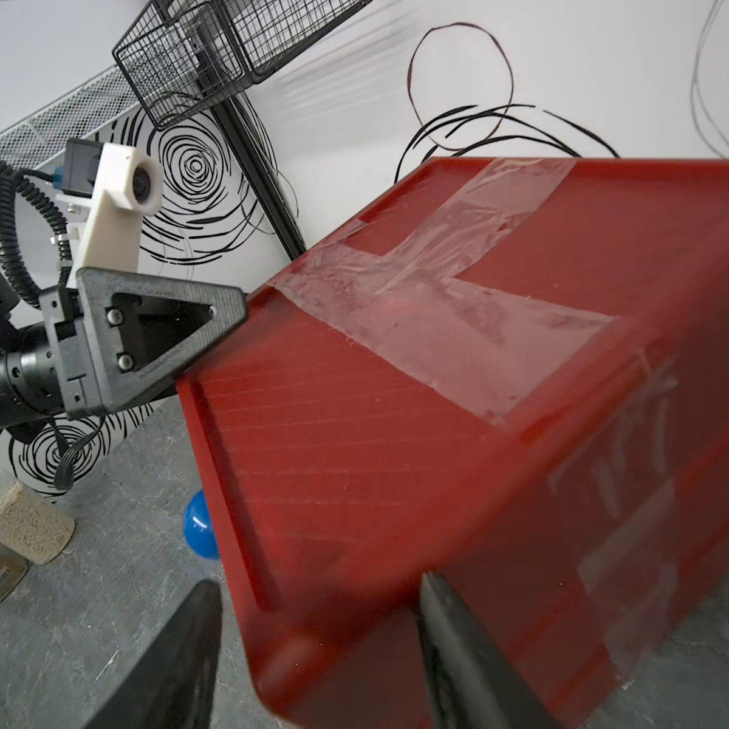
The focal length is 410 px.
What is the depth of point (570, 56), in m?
0.342
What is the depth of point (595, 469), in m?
0.107
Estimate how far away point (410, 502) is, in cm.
11.0
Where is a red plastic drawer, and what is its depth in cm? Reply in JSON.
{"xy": [471, 396], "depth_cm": 12.5}
